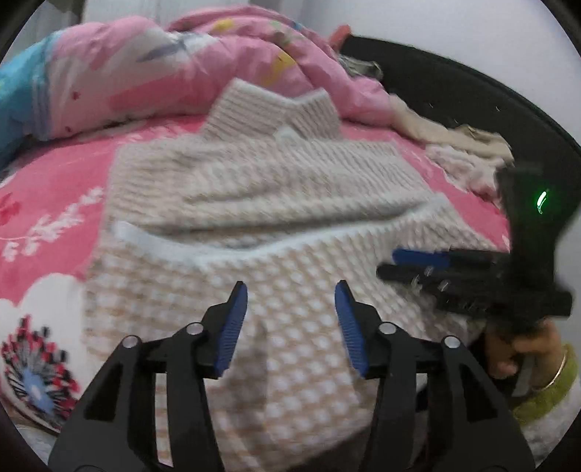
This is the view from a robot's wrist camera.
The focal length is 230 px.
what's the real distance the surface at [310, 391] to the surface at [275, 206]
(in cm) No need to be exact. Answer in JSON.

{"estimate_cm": 15}

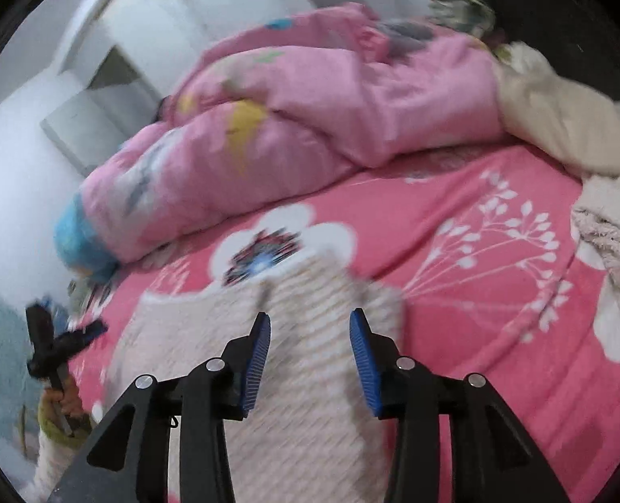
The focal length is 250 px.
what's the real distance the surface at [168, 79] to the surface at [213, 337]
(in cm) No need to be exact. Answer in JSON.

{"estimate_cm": 261}

